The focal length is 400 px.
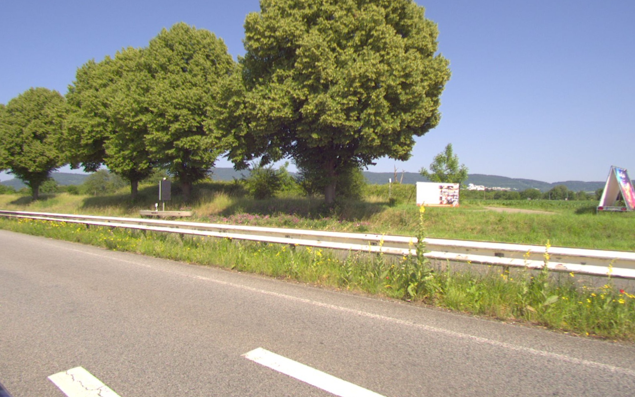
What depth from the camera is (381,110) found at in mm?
19248

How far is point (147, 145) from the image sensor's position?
33090 mm

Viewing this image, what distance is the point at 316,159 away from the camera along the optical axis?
2461 centimetres

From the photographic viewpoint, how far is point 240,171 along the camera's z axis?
33.8 metres

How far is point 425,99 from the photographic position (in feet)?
66.6

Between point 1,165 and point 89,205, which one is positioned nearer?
point 89,205

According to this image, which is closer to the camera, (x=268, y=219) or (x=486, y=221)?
(x=486, y=221)

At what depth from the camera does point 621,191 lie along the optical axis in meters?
22.8

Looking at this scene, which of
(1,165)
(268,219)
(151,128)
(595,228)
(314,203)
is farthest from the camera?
(1,165)

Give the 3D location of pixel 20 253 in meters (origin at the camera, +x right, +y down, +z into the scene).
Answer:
(-7.53, 1.37, 9.91)

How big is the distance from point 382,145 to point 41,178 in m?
60.0

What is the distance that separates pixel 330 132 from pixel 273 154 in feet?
12.4

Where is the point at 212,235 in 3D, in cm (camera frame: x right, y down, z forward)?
(-243, 83, 924)

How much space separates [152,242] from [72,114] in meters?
34.6

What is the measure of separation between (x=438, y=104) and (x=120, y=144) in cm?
2679

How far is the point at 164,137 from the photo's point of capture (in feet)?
101

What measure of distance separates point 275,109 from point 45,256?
523 inches

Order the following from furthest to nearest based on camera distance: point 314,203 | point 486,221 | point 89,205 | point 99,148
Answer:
point 89,205
point 99,148
point 314,203
point 486,221

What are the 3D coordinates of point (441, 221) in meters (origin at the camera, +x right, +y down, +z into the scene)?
(6.59, 1.19, 21.58)

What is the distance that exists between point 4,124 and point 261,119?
166 ft

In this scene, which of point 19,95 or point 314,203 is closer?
point 314,203

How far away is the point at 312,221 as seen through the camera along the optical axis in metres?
21.7

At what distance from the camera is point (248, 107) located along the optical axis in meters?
25.3
